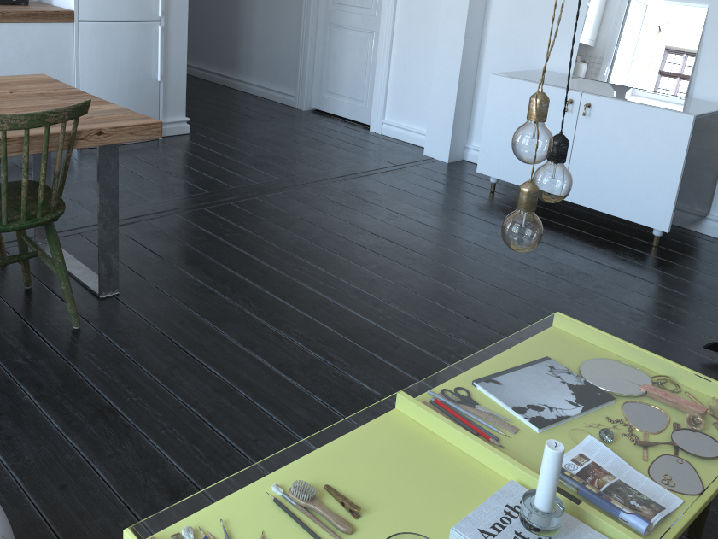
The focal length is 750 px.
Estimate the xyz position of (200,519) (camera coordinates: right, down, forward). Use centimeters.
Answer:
(-185, 289, 911)

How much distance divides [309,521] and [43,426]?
25.6 ft

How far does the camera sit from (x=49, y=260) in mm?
2660

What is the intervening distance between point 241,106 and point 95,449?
4659 mm

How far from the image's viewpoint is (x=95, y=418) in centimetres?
224

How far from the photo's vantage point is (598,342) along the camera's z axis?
350 inches

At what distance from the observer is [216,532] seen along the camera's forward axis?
923 centimetres

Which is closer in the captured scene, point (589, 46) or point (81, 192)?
point (81, 192)

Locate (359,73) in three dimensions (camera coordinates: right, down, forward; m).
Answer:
(0.00, -1.58, 5.97)

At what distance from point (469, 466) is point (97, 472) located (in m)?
8.09

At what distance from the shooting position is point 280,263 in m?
3.38

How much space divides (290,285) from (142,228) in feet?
2.99

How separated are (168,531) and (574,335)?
517cm

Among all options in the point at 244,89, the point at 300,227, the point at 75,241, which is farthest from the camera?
the point at 244,89

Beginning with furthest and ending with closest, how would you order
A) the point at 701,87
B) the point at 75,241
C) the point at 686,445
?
the point at 686,445
the point at 701,87
the point at 75,241

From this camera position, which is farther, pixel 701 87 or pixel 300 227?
pixel 701 87

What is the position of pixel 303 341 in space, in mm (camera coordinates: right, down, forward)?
(-201, 256, 2762)

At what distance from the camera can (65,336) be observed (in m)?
2.63

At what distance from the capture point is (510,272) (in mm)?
3537

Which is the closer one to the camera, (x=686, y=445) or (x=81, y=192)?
(x=81, y=192)

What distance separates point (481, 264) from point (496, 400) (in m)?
5.97

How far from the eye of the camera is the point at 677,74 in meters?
4.16

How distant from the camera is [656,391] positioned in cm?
929
